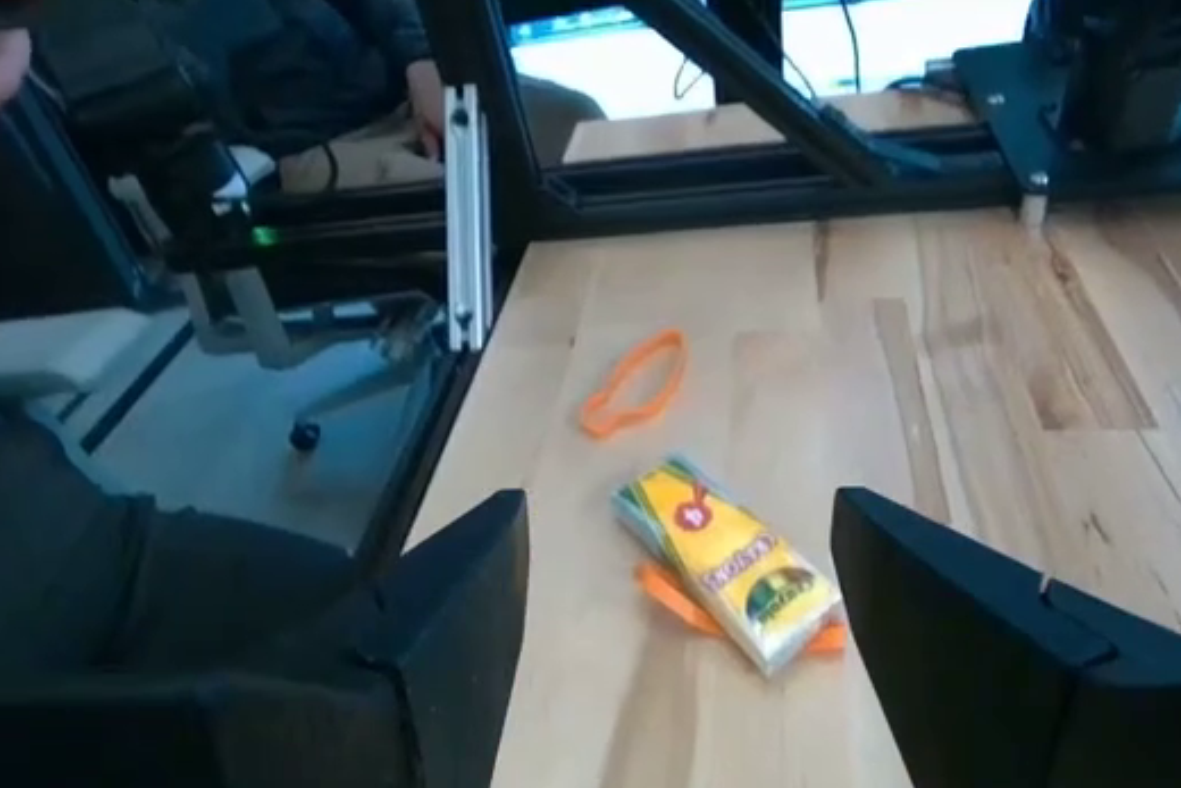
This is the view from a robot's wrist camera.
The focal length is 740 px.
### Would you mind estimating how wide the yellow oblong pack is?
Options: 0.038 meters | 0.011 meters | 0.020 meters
0.038 meters

